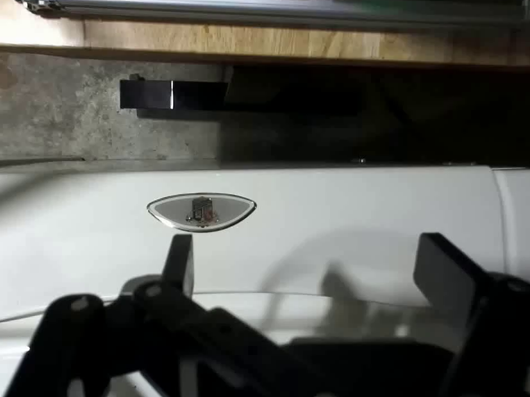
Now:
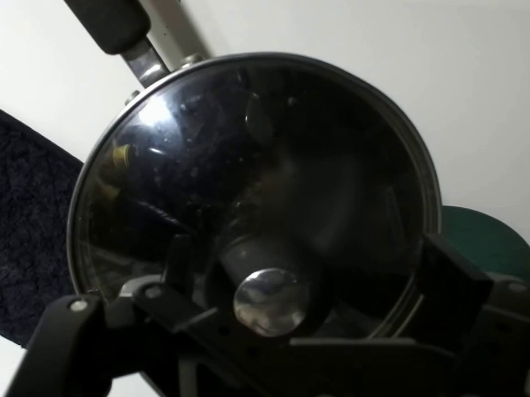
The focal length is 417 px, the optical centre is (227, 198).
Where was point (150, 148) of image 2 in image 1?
out of view
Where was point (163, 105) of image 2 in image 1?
out of view
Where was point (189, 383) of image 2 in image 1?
on the gripper
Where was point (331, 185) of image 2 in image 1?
out of view
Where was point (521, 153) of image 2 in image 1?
out of view
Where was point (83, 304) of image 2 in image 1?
on the gripper
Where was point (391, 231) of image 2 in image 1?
out of view
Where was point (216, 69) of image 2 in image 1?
out of view
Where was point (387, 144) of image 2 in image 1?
out of view
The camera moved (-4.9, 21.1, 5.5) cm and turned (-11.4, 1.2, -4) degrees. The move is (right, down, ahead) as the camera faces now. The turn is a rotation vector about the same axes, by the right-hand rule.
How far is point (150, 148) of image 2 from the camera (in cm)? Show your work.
Same point in image 1: out of view, so can't triangulate
Depth by eye ≈ 19.2 cm
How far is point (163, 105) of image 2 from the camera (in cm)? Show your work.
Same point in image 1: out of view, so can't triangulate
Depth by eye ≈ 18.8 cm
